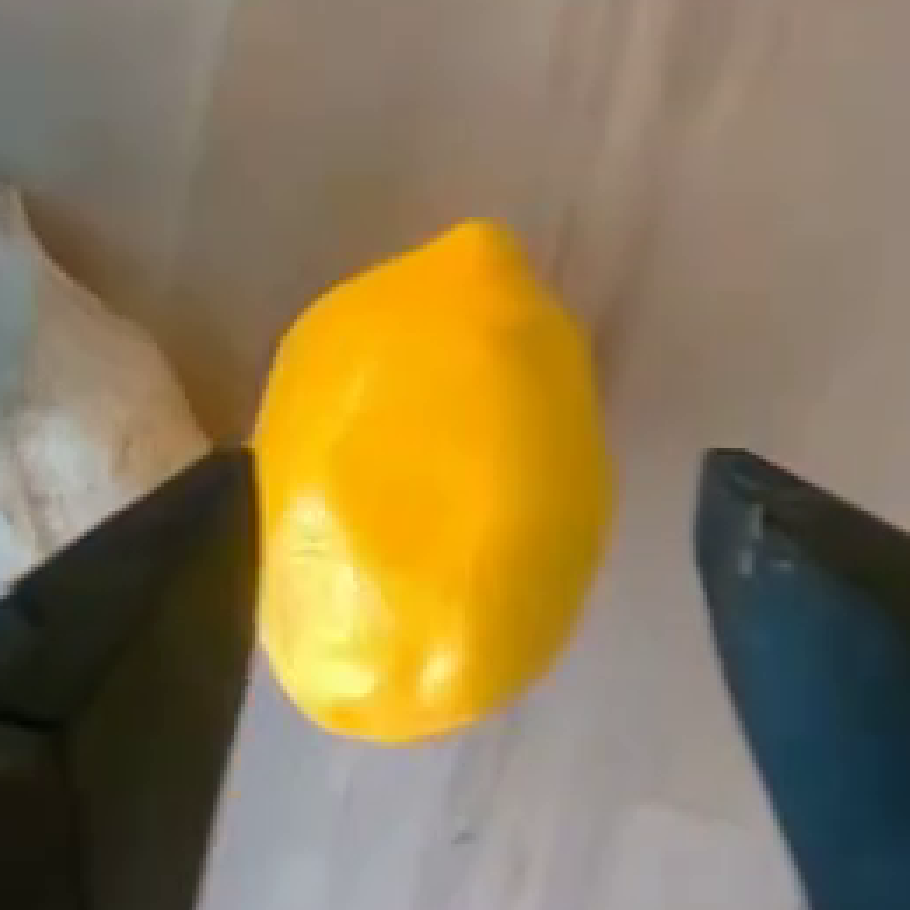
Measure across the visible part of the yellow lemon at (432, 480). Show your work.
Actual size ~ 6.0 cm
Opposite edges: (424, 248), (442, 730)
Size in the image = sqrt((442 - 424)**2 + (730 - 248)**2) = 482 px
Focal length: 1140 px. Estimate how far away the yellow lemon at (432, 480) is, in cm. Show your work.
Distance = focal length * actual size / size in the image = 1140 * 6.0 / 482 = 14.2 cm
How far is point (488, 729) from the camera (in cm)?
18.2
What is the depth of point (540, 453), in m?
0.13
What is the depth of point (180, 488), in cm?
9.4
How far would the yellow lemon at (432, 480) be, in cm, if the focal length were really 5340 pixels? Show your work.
Distance = focal length * actual size / size in the image = 5340 * 6.0 / 482 = 66.5 cm
